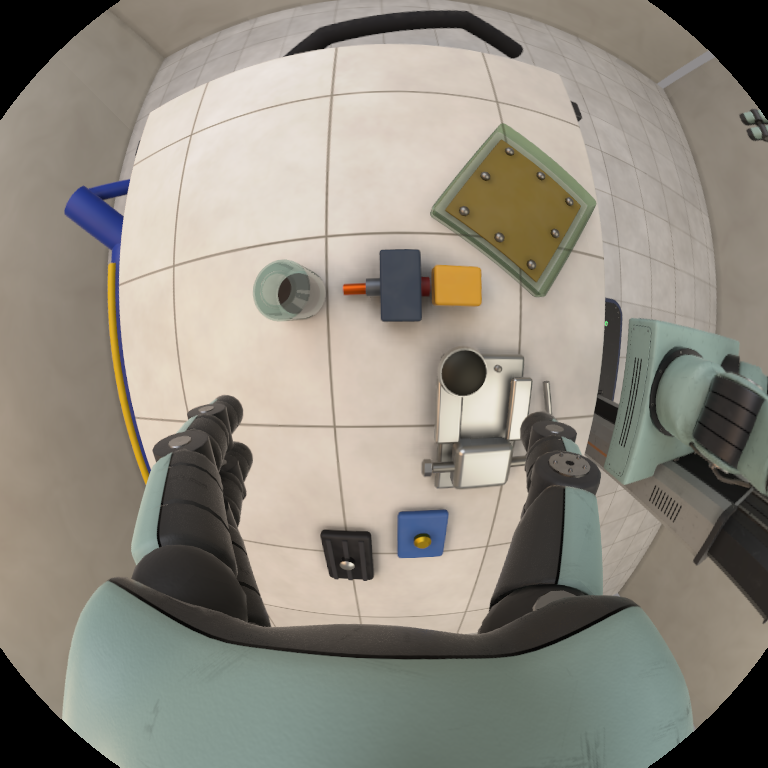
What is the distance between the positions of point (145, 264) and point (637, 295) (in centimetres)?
196.5

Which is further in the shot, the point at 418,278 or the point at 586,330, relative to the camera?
the point at 586,330

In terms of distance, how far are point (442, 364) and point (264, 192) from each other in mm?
370

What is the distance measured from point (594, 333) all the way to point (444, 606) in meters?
0.695

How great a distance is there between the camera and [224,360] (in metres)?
0.396

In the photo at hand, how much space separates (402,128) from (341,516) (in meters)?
0.657

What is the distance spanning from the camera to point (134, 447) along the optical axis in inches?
29.20

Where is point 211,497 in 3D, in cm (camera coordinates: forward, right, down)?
(6.1, -4.6, 3.0)

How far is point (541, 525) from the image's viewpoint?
6.1 centimetres

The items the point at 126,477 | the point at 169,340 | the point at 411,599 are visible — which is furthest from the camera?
the point at 126,477

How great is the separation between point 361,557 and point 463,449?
29.2 centimetres

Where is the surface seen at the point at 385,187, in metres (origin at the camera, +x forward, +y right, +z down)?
(0.331, 0.002, -0.279)

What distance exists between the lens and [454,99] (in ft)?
0.921

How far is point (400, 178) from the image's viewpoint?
32.7 cm

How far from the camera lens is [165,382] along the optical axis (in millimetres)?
408

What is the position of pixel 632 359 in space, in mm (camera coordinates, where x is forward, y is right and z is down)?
(380, 466, -46)

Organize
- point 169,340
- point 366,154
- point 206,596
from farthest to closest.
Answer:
point 169,340 → point 366,154 → point 206,596

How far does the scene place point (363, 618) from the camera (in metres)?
0.558

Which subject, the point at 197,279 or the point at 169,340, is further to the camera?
the point at 169,340

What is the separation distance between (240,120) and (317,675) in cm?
61.3

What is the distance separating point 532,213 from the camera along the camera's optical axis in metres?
0.326

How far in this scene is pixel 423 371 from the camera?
1.298 ft

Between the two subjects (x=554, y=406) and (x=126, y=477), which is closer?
(x=554, y=406)
